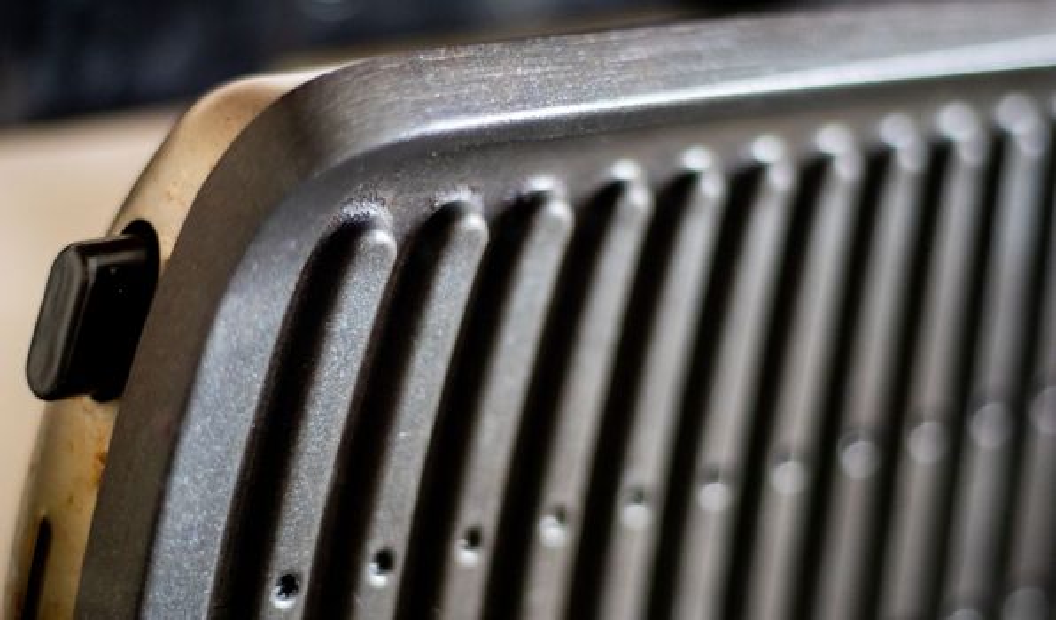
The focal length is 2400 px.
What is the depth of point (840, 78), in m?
0.338
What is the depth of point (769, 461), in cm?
36.6
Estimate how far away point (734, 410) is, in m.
0.358
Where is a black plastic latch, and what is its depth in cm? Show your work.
Position in the image: (93, 317)
Endpoints: (54, 399), (130, 234)
Size in pixels = sqrt((130 - 54)**2 + (399 - 234)**2) = 182 px
Physical size ~ 2.2 cm
Depth = focal length * physical size / size in pixels = 2400 * 2.2 / 182 = 29.0 cm
